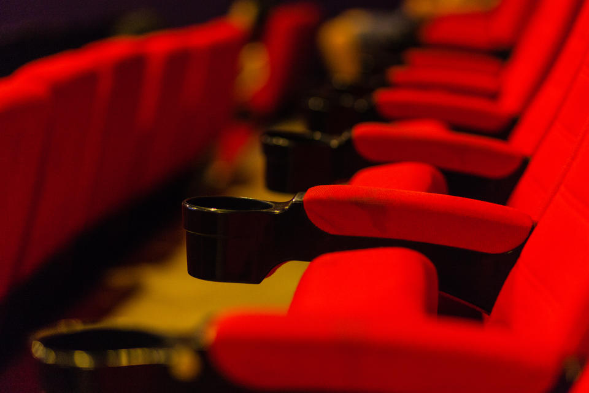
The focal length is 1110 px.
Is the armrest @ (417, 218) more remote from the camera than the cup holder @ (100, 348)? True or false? true
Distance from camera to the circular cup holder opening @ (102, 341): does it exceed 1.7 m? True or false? false
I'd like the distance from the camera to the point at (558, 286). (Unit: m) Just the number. 1.011
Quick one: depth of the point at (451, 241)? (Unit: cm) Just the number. 112.0
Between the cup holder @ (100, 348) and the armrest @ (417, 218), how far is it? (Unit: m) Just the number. 0.367
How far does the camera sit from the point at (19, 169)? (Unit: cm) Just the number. 138.8
